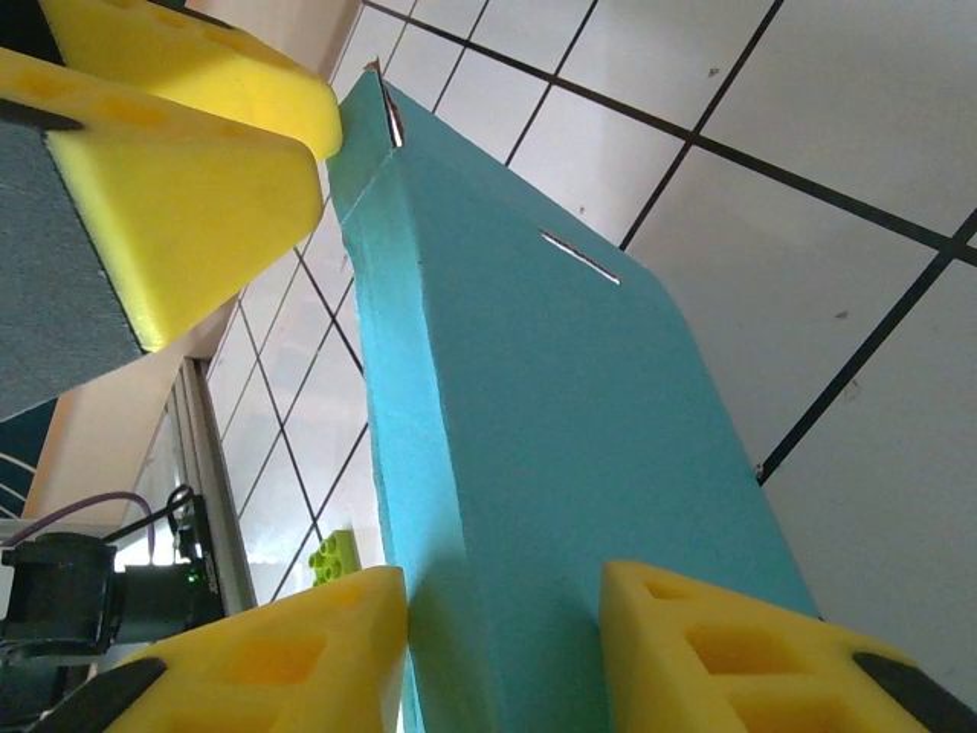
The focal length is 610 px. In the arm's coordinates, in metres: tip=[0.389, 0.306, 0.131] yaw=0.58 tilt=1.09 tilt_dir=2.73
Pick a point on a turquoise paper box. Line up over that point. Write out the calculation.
Turquoise paper box: at (554, 439)
Going straight down, the gripper lands at: (501, 595)
Offset right in the image ≈ -0.001 m
Offset up in the image ≈ 0.028 m
Image right, in the arm's axes = (cos(yaw), sin(yaw)) = (cos(0.58), sin(0.58)) = (0.836, 0.548)
Image up, in the arm's axes = (-sin(yaw), cos(yaw)) = (-0.548, 0.836)
Move = offset right × image right + offset up × image up = -0.001 × (0.836, 0.548) + 0.028 × (-0.548, 0.836) = (-0.016, 0.023) m
New position = tip + move = (0.389, 0.306) + (-0.016, 0.023) = (0.373, 0.329) m
Distance to move = √((-0.016)² + 0.023²) = 0.028 m
Lined up already (within 0.02 m)? 0.028 ≥ 0.02, so no
